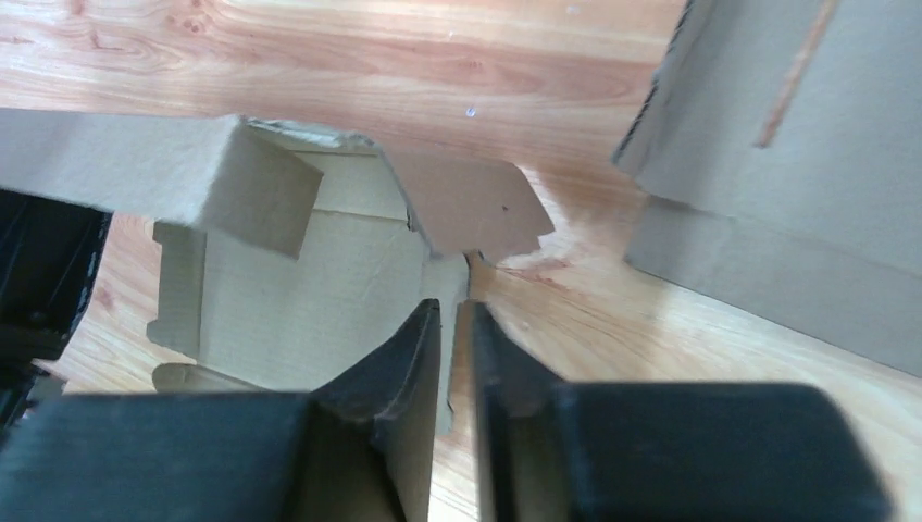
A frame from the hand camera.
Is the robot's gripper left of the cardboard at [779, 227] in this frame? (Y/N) Y
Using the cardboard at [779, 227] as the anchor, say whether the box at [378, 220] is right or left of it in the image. left
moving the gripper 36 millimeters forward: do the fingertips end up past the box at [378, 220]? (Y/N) N
